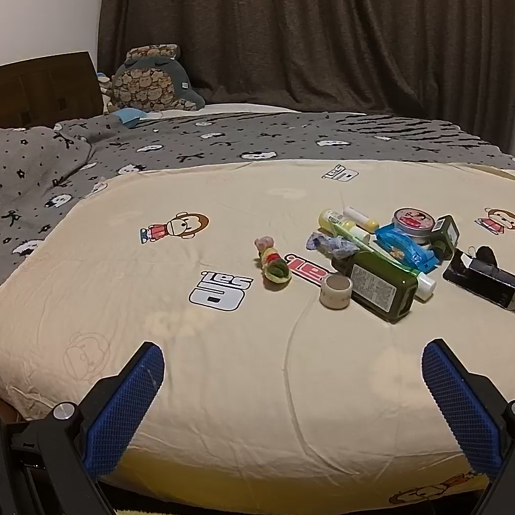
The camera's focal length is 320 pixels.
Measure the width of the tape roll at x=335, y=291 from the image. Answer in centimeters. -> Maybe 3.5 cm.
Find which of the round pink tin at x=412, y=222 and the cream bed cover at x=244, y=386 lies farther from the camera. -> That would be the round pink tin.
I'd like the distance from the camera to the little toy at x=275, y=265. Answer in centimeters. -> Maybe 36.1 cm.
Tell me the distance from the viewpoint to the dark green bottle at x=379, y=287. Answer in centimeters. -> It's about 32.1 cm away.
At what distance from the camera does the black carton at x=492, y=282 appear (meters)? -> Around 0.329 m.
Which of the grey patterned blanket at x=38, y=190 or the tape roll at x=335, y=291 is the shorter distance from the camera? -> The tape roll is nearer.
